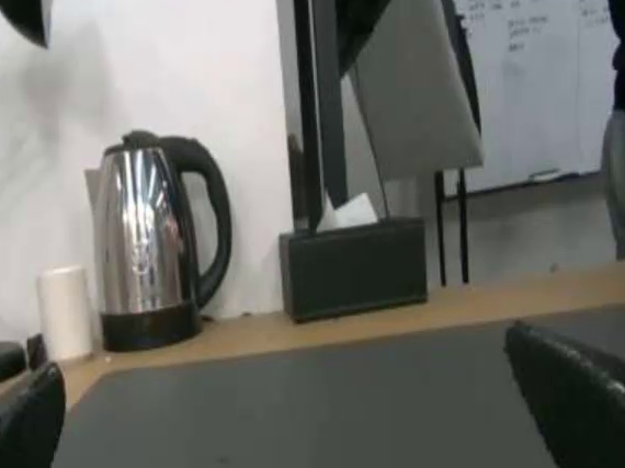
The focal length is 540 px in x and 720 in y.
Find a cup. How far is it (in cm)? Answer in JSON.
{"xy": [60, 286], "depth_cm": 69.9}
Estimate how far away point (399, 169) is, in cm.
203.9
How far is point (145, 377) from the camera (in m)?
0.589
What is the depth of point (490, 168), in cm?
268.7
